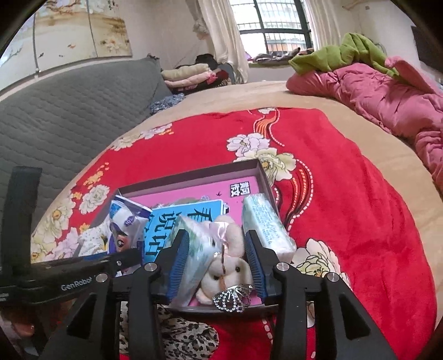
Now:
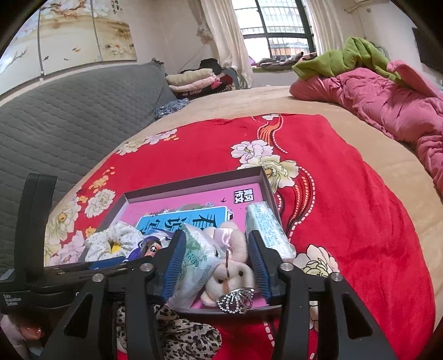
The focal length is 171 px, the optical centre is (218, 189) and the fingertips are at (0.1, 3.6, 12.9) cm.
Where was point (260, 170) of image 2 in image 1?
[256, 163]
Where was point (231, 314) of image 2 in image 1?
[228, 312]
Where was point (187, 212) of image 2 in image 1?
[181, 206]
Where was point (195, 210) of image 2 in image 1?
[189, 203]
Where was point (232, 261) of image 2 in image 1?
[229, 257]
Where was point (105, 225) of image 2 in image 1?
[98, 220]
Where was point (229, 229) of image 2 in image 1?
[225, 223]
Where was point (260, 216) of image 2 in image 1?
[258, 209]
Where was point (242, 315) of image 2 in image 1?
[240, 313]
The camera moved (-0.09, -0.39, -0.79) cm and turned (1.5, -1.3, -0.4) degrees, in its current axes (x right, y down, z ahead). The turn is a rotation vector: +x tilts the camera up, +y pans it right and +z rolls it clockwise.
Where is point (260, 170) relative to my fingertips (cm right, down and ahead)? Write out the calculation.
Match in image 1: (256, 163)
Lens distortion: small
Without the rotation = (256, 163) rotated by (-1.5, 1.3, 0.4) degrees = (260, 168)
Parallax in y = 168 - 170 = -2 px, too small to triangulate
Estimated depth ≈ 29.0 cm
Right of the camera ≈ 7.2 cm
Down from the camera ≈ -3.4 cm
Offset = (right, down, depth) - fingertips = (7.2, -3.4, 29.0) - (0.1, 3.6, 12.9) = (7.1, -7.0, 16.1) cm
Would closing now pinch that exact spot? no
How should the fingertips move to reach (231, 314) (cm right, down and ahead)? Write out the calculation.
Match in image 1: (228, 312)
Lens distortion: too large to triangulate
Estimated depth ≈ 10.9 cm
Right of the camera ≈ 1.0 cm
Down from the camera ≈ 9.8 cm
Offset = (right, down, depth) - fingertips = (1.0, 9.8, 10.9) - (0.1, 3.6, 12.9) = (0.9, 6.2, -2.0) cm
Would closing now pinch that exact spot? no
